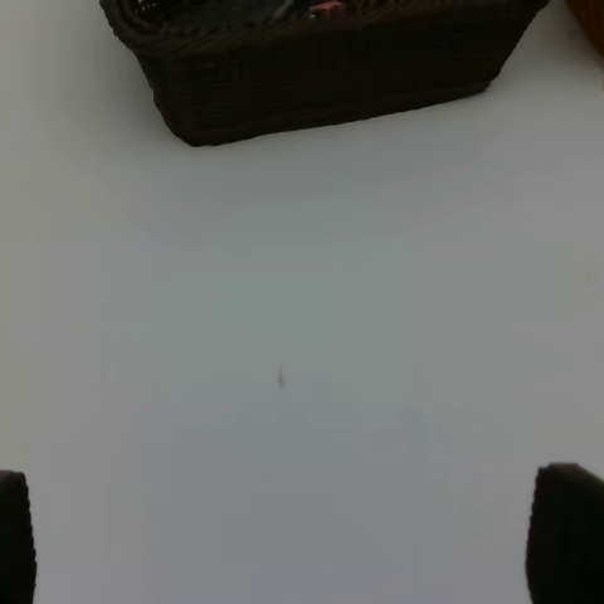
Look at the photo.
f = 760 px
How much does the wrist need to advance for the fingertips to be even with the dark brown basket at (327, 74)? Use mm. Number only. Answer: 396
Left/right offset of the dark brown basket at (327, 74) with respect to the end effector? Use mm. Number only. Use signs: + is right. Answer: 42
